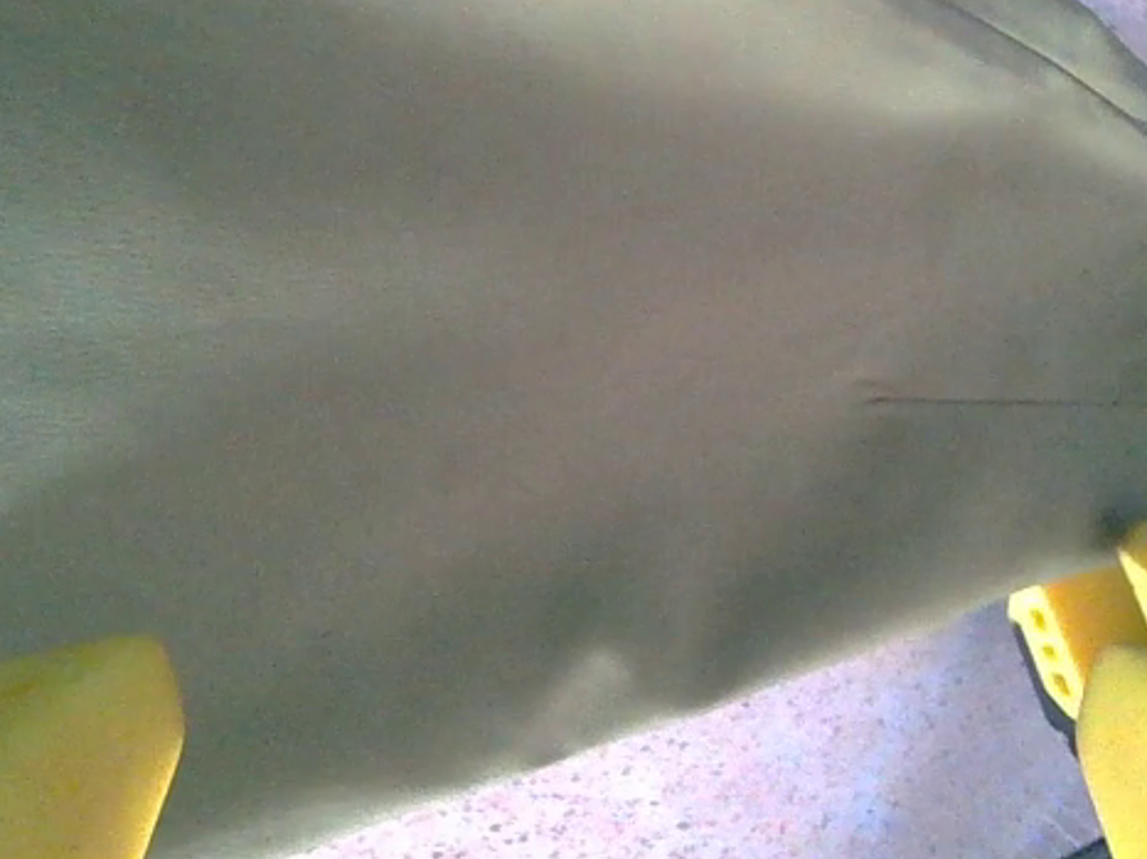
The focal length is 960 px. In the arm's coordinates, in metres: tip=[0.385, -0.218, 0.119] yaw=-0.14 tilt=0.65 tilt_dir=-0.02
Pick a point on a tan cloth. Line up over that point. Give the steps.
Tan cloth: at (488, 281)
Going straight down, the gripper lands at: (280, 358)
Gap right in the picture ≈ 0.041 m
Gap up in the picture ≈ 0.006 m
Picture right, in the arm's axes = (cos(yaw), sin(yaw)) = (cos(-0.14), sin(-0.14)) = (0.990, -0.140)
Picture up, in the arm's axes = (-sin(yaw), cos(yaw)) = (0.140, 0.990)
Move = gap right × picture right + gap up × picture up = 0.041 × (0.990, -0.140) + 0.006 × (0.140, 0.990) = (0.041, 0.000) m
New position = tip + move = (0.385, -0.218) + (0.041, 0.000) = (0.426, -0.218) m
Length of the move = √(0.041² + 0.000²) = 0.041 m
Lined up to begin with (within 0.02 m)? 0.041 ≥ 0.02, so no
